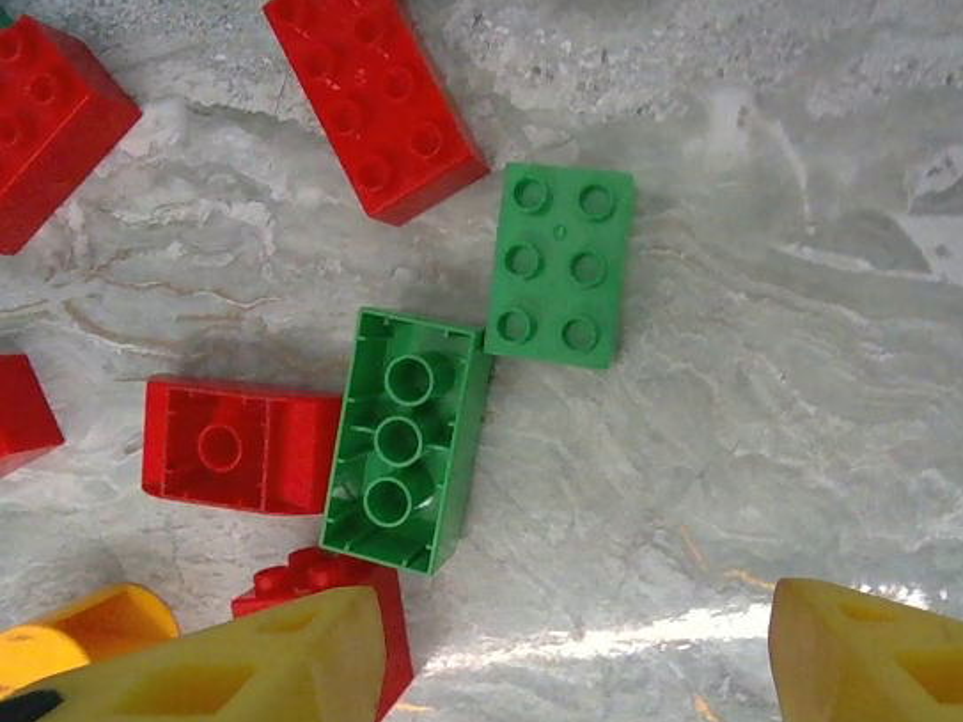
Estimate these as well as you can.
To line up with the gripper, the red lego seen at (403, 146) should be shifted sideways, as seen in the image, to the right.
To line up with the gripper, the green brick seen at (419, 371) must be moved to the right in this image.
Gripper direction (vertical, image) to get closer to the red lego seen at (403, 146): up.
Vertical direction in the photo, the red lego seen at (403, 146) to the green brick seen at (419, 371): down.
